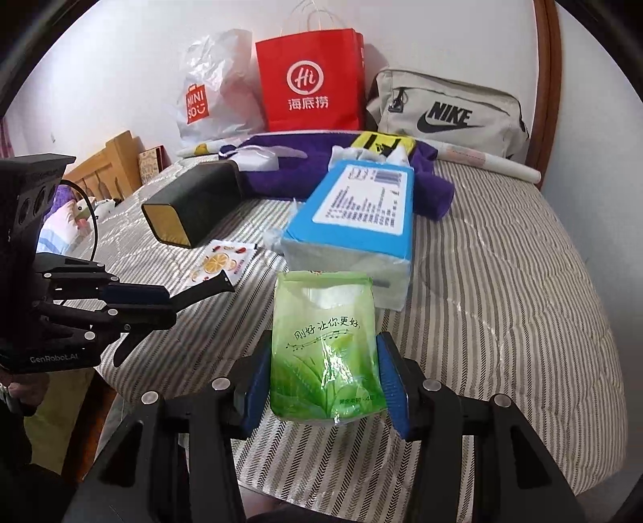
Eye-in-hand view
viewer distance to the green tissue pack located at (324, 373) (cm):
9.8
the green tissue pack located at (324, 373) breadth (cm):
4.6
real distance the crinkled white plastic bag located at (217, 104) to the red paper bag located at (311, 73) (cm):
22.9
